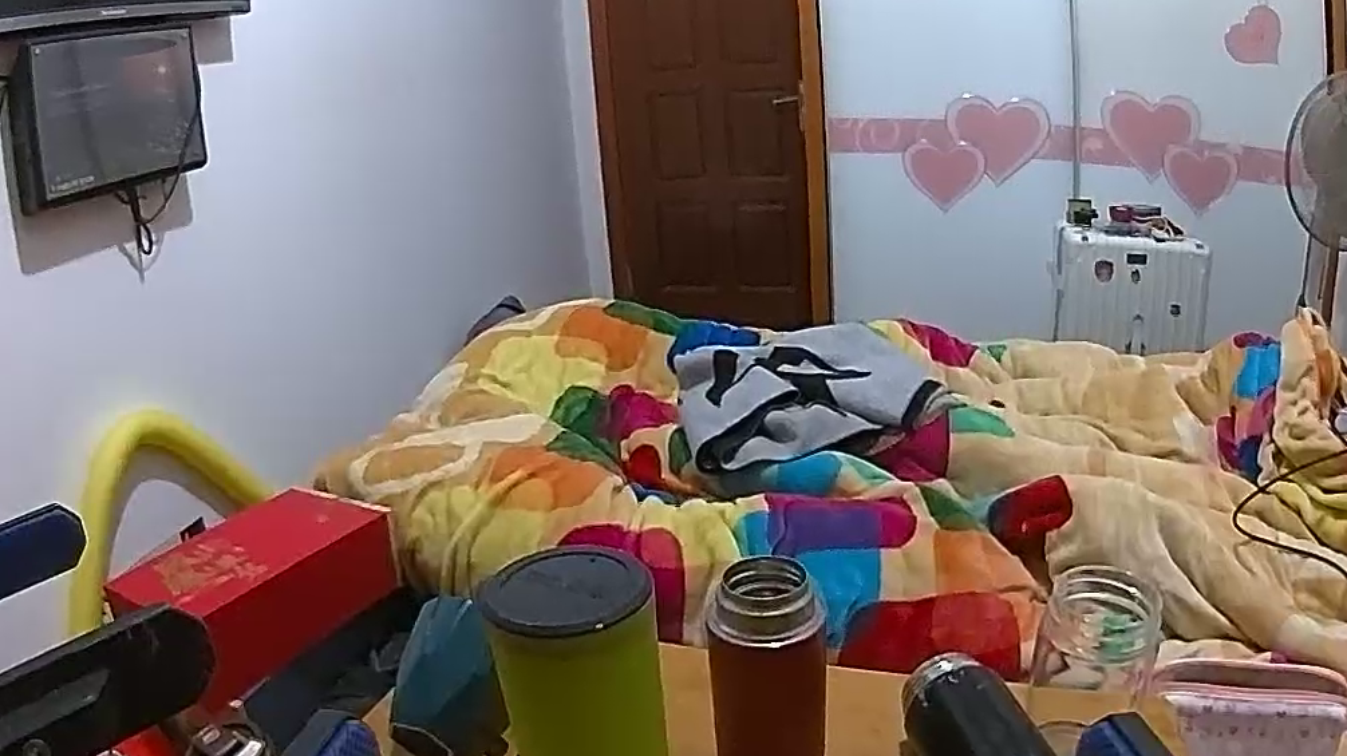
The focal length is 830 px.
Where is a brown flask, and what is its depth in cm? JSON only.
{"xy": [767, 676], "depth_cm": 39.4}
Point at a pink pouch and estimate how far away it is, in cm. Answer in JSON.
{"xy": [1263, 743], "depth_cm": 51.6}
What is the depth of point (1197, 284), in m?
1.61
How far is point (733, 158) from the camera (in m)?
2.84
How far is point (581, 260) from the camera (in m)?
3.08
